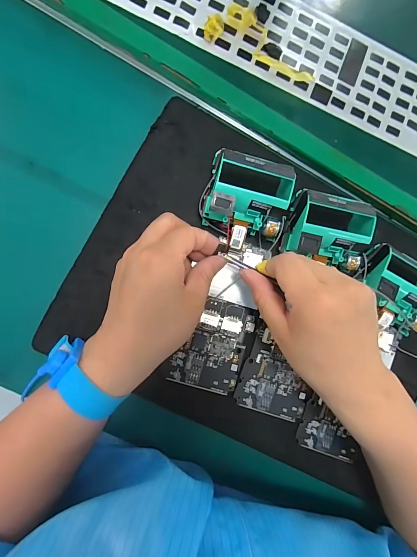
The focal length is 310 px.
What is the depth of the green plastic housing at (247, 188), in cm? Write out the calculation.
Edges: (207, 184), (288, 207)
Physical span ~ 7.0 cm
Span in the image = sqrt((288 - 207)**2 + (207 - 184)**2) = 84 px
Distance = focal length * physical span / span in the image = 310 * 7.0 / 84 = 25.8 cm
